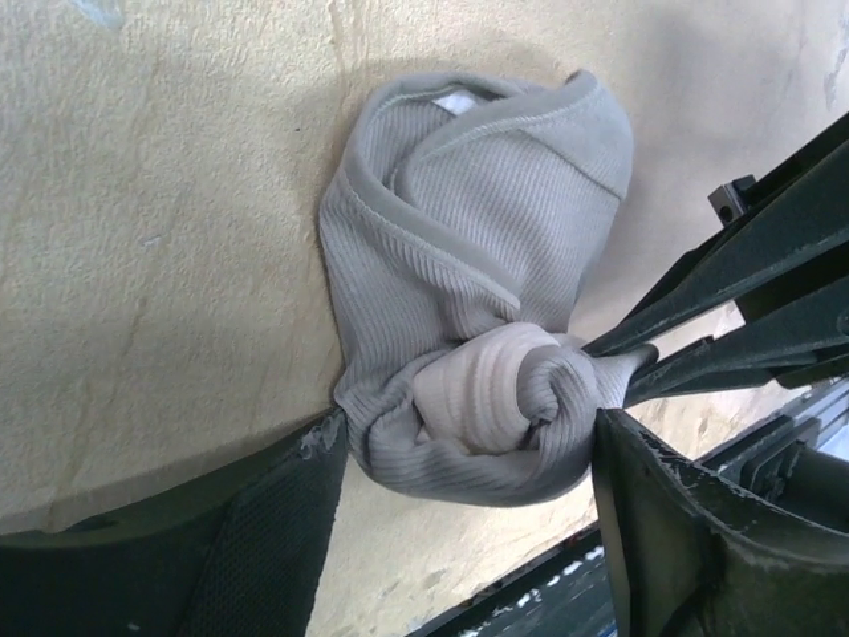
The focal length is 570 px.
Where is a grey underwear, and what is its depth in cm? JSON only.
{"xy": [470, 226], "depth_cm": 14.8}
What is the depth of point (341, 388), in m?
0.147
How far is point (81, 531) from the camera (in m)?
0.072
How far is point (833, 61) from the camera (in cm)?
37.0
